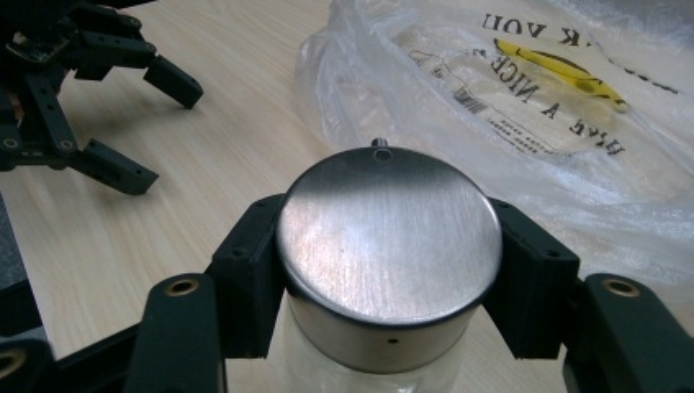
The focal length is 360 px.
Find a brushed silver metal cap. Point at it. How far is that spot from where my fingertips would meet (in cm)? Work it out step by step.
Where the fingertips would meet: pixel (374, 217), depth ~ 11.2 cm
Brushed silver metal cap: pixel (388, 231), depth ~ 7.4 cm
Ahead = object depth - fingertip depth = 7.4 - 11.2 = -3.8 cm
Right of the fingertips ~ 0.0 cm
Down from the fingertips ~ 0.1 cm
Total distance = sqrt(ahead**2 + right**2 + down**2) = sqrt((-3.8)**2 + 0.0**2 + 0.1**2) = 3.8 cm
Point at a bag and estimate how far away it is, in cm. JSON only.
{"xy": [534, 89], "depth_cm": 30.9}
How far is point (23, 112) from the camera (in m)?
0.193
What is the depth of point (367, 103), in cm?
24.8
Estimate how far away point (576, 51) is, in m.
0.299
